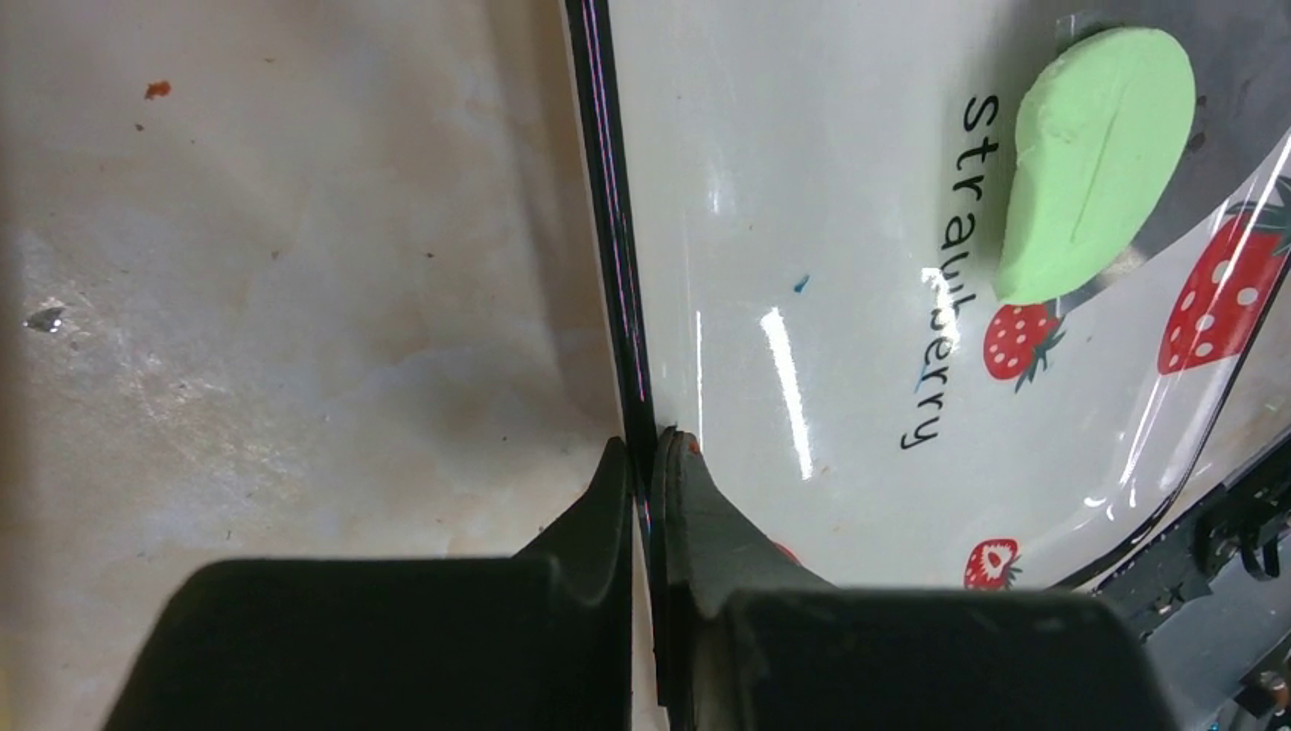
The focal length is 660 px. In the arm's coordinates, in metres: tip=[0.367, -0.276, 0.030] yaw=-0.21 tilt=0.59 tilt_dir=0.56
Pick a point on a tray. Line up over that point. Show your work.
Tray: pixel (793, 229)
Where the gripper would land: (644, 436)
Error right in the image ~ 0.037 m
Error up in the image ~ 0.046 m
Image right, in the arm's axes = (cos(yaw), sin(yaw)) = (cos(-0.21), sin(-0.21)) = (0.978, -0.208)
Image up, in the arm's axes = (-sin(yaw), cos(yaw)) = (0.208, 0.978)
Move = error right * image right + error up * image up = 0.037 * (0.978, -0.208) + 0.046 * (0.208, 0.978) = (0.046, 0.037) m
Goal = tip + move = (0.367, -0.276) + (0.046, 0.037) = (0.413, -0.239) m
Length of the move = sqrt(0.046**2 + 0.037**2) = 0.059 m
Lined up before moving (within 0.02 m)? 0.059 >= 0.02, so no
